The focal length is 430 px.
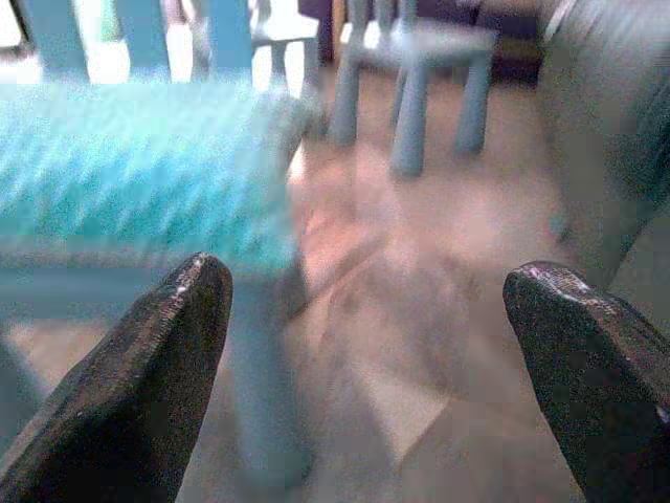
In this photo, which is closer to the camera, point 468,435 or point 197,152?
point 197,152

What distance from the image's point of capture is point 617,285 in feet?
1.939

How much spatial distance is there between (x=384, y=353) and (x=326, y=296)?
6.45 inches

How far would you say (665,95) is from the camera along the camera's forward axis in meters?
0.447

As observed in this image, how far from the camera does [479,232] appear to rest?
0.913 m

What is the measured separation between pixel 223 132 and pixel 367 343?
0.487 meters

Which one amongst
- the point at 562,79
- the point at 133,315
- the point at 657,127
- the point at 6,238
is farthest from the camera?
the point at 562,79

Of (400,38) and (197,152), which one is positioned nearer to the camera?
(197,152)

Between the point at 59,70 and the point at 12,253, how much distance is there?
316 mm

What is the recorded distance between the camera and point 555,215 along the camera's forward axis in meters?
0.953

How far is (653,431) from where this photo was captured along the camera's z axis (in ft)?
0.193

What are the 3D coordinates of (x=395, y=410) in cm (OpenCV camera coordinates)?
(8.5, 22.2, 60.3)

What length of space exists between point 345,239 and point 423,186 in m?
0.297

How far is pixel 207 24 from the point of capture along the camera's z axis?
46.0cm

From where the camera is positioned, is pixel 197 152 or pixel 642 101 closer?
pixel 197 152

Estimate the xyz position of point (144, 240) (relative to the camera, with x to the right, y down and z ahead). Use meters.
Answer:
(-0.117, -0.008, 0.259)

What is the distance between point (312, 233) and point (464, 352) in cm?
40.2

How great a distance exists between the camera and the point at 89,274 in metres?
0.288

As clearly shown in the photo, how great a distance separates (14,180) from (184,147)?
10.3 centimetres

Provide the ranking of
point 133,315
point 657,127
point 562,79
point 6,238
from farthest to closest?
point 562,79
point 657,127
point 6,238
point 133,315

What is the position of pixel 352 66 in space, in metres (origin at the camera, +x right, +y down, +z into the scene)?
(0.046, -0.508, 1.145)

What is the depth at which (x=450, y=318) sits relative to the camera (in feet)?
2.435

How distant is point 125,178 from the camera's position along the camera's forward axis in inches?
9.99
